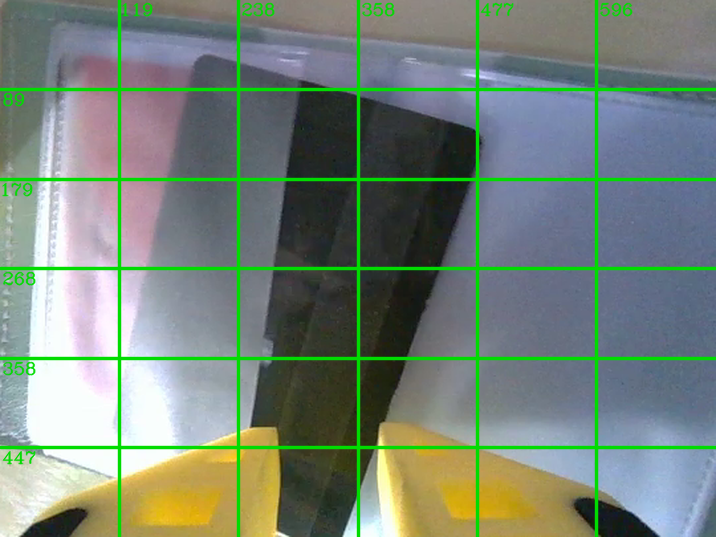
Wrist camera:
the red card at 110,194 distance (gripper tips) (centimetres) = 7.0
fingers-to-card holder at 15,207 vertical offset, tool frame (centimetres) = up: 3.0
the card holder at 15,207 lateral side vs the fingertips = left
